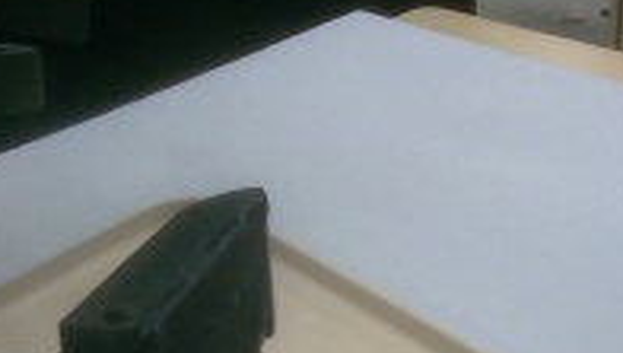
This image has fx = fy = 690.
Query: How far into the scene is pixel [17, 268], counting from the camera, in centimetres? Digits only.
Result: 42.2
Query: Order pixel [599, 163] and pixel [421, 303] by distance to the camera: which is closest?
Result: pixel [421, 303]
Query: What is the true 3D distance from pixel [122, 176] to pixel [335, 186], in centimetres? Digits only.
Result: 14.6
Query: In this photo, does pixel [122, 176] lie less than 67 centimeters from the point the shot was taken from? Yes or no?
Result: Yes
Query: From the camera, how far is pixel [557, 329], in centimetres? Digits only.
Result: 30.9
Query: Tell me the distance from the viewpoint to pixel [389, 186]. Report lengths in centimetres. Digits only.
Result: 43.1
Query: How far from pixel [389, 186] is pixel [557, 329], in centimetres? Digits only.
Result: 15.3
